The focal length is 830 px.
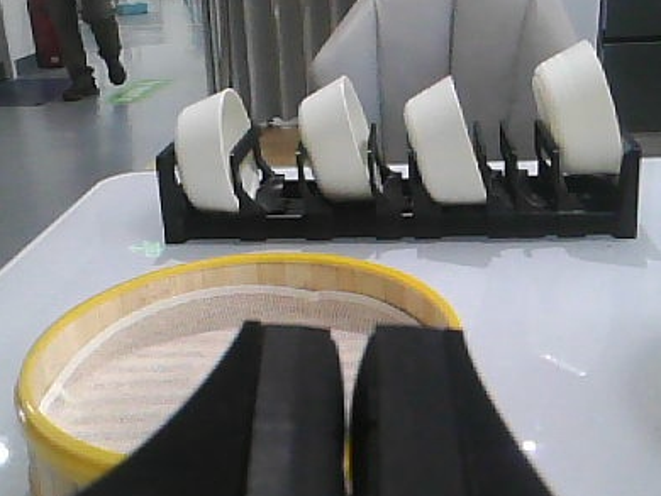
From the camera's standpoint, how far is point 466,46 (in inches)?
60.40

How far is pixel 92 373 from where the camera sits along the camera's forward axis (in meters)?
0.47

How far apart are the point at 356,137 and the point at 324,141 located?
29 mm

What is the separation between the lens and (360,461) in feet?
0.30

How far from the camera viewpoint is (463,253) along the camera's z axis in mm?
683

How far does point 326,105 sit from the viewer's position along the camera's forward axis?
70.7 centimetres

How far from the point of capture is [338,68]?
1.50 meters

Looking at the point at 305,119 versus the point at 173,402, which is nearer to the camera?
the point at 173,402

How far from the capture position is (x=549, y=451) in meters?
0.43

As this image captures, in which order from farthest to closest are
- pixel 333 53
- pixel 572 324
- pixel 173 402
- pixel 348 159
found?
pixel 333 53 → pixel 348 159 → pixel 572 324 → pixel 173 402

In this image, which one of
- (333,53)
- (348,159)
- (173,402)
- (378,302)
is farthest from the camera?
(333,53)

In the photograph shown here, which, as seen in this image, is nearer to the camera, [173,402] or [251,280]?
[173,402]

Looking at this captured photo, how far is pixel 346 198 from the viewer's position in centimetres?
72.5

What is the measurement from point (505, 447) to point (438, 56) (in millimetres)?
1525

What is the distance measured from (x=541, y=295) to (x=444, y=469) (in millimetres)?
537

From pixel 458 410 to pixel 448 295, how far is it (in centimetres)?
52.0

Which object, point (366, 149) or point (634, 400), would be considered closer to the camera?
point (634, 400)

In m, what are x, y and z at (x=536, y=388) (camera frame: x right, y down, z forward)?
(0.120, 0.082, 0.489)

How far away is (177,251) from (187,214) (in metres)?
0.03

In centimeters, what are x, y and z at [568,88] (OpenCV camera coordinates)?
(19.5, -13.1, 67.2)

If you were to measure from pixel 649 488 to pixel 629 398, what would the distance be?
3.09 inches

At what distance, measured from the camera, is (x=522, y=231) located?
2.285 feet

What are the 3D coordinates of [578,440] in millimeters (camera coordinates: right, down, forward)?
(130, 101, 440)
